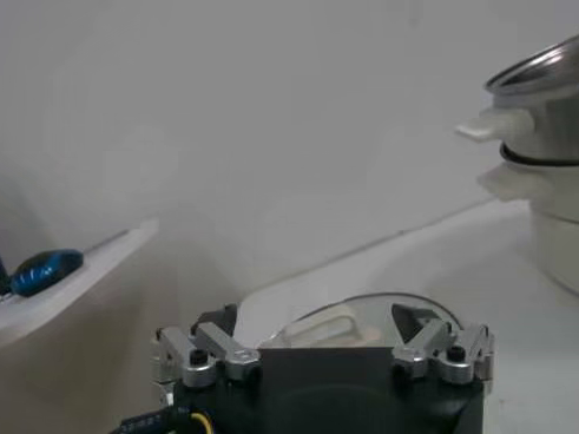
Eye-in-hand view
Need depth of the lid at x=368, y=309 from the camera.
511 mm

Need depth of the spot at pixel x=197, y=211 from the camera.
709 mm

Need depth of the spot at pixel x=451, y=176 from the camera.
664 mm

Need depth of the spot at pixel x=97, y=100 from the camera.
666 mm

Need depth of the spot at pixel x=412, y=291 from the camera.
511 mm

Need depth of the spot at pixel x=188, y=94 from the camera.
654 mm

